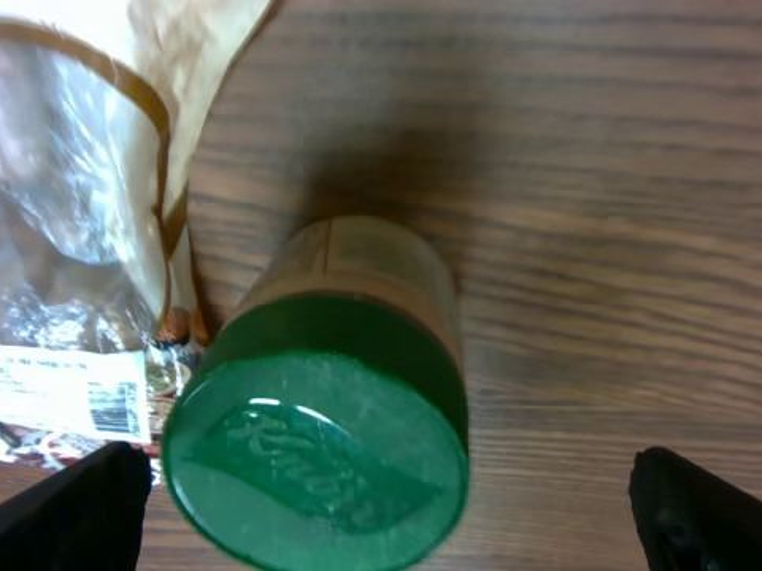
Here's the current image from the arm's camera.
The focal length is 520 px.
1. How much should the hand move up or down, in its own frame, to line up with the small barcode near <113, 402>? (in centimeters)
It's 3.4 cm down.
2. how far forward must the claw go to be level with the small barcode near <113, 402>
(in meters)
Roughly 0.064 m ahead of the tips.
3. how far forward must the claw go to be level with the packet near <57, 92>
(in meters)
Roughly 0.068 m ahead of the tips.
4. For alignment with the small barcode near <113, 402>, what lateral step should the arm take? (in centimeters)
9.4 cm left, approximately.
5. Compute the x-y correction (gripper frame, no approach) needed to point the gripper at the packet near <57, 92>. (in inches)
It's 3.5 in left and 2.4 in up.
